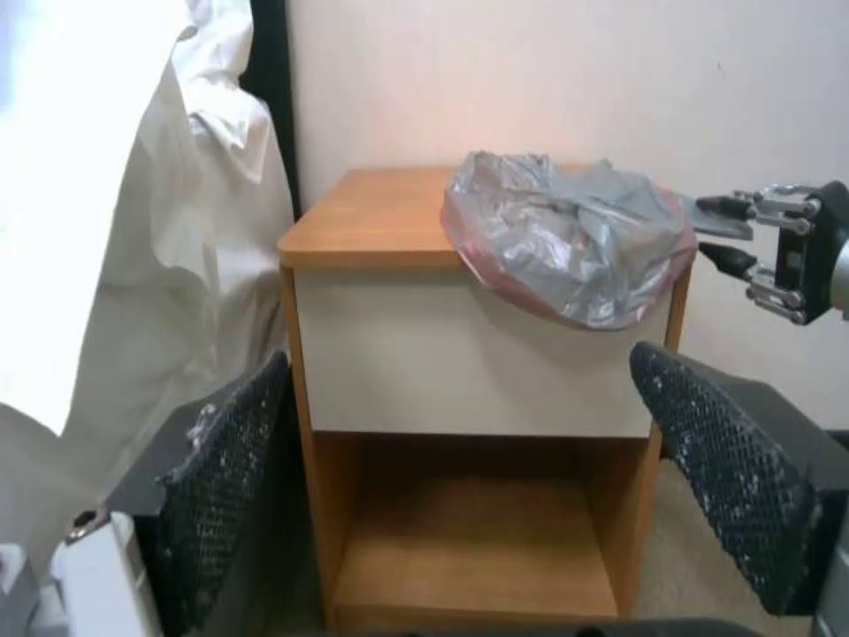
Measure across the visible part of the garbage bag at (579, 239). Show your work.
Real size ≈ 22.9 cm
Endpoints: (444, 197), (681, 272)
Size in pixels = sqrt((681 - 444)^2 + (272 - 197)^2) = 249 px
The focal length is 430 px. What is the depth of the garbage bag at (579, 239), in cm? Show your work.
Depth = focal length * real size / size in pixels = 430 * 22.9 / 249 = 39.5 cm
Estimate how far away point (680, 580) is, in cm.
65.2
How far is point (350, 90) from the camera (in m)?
0.69
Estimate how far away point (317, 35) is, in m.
0.67
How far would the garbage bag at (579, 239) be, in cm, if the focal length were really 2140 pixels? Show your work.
Depth = focal length * real size / size in pixels = 2140 * 22.9 / 249 = 196.8 cm
